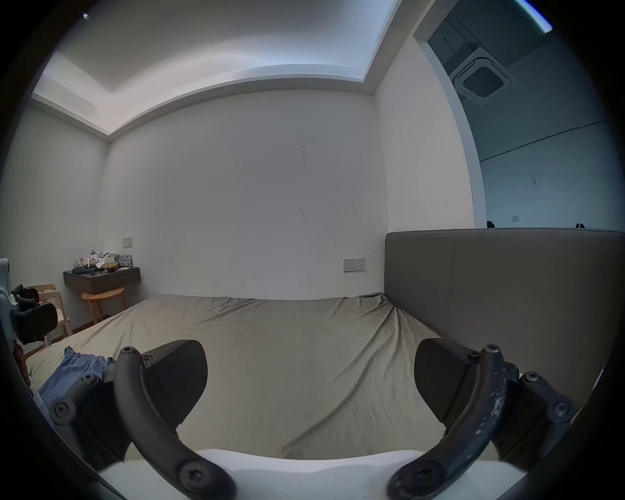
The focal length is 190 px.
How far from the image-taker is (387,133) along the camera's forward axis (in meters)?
1.230

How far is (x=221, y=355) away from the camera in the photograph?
626 mm

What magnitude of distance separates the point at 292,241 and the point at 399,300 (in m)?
0.860

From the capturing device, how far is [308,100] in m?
1.286

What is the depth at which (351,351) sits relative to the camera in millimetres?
681

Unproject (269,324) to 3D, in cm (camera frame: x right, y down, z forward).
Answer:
(-23.7, 40.7, 95.2)

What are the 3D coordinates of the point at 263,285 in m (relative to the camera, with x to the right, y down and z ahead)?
(-0.371, 0.264, 1.360)

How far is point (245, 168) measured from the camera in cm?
129.3

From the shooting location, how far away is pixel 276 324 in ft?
3.119

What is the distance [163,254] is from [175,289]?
326 millimetres

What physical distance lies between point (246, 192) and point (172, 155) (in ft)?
2.960

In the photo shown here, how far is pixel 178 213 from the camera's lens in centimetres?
127.3

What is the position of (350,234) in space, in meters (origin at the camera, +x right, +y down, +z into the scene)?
(0.284, -0.119, 1.377)

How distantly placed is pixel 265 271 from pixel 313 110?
1407 mm

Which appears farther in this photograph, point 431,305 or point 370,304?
point 370,304

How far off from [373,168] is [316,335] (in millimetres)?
1286

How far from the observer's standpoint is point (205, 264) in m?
1.319

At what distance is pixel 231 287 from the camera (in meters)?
1.345

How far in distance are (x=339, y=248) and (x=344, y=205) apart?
0.329 metres

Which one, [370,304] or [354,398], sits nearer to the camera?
[354,398]

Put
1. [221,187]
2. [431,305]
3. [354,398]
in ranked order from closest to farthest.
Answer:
[354,398] → [431,305] → [221,187]

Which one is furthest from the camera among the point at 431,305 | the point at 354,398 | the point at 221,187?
the point at 221,187

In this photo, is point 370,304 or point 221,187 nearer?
point 370,304
